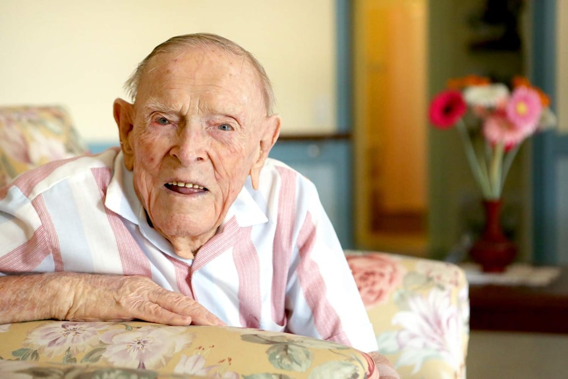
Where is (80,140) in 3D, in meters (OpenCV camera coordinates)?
(-0.51, -0.12, 1.76)

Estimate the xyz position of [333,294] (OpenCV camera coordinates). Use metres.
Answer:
(0.08, 0.17, 1.14)

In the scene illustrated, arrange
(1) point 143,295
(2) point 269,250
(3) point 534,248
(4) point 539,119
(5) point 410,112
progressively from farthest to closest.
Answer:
(5) point 410,112
(3) point 534,248
(4) point 539,119
(2) point 269,250
(1) point 143,295

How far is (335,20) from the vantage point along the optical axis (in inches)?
155

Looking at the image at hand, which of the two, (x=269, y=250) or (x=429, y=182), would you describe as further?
(x=429, y=182)

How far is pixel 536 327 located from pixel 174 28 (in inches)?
96.2

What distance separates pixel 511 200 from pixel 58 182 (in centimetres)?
439

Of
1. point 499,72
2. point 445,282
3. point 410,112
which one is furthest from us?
point 410,112

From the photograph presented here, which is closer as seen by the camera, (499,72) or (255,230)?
(255,230)

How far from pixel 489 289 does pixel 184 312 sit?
168 centimetres

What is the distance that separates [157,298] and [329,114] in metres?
3.11

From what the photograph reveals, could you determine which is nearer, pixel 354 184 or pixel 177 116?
pixel 177 116

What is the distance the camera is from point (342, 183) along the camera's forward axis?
3.96 meters

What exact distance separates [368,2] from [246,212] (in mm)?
6479

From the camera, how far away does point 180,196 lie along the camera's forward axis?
40.3 inches

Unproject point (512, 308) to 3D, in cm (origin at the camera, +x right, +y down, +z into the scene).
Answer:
(74, 39, 227)

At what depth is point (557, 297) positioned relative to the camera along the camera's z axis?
2260mm

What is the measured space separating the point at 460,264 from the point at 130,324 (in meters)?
2.13

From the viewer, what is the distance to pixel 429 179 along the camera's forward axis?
205 inches

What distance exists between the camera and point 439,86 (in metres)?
5.08

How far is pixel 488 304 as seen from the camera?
7.46 feet

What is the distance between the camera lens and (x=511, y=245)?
2654mm

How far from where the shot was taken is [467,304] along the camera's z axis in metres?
1.46
